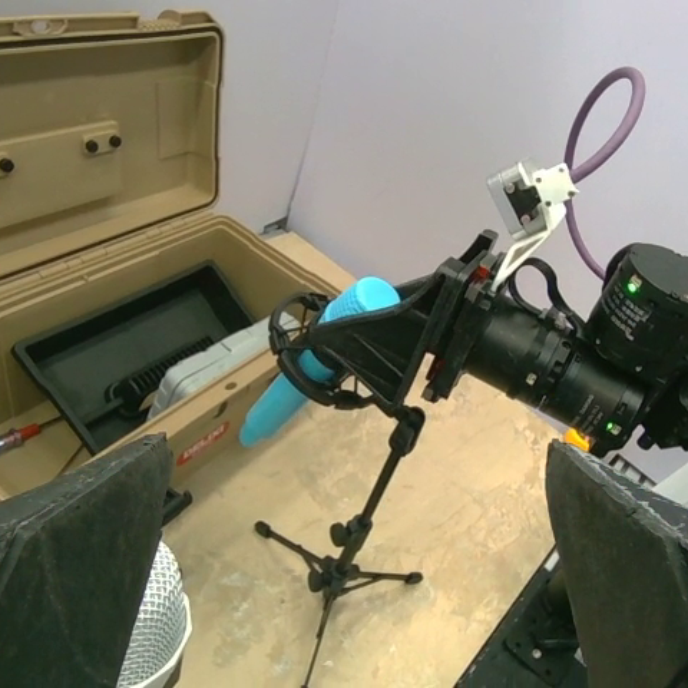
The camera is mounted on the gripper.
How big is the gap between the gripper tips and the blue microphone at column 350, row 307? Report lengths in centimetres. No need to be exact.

27

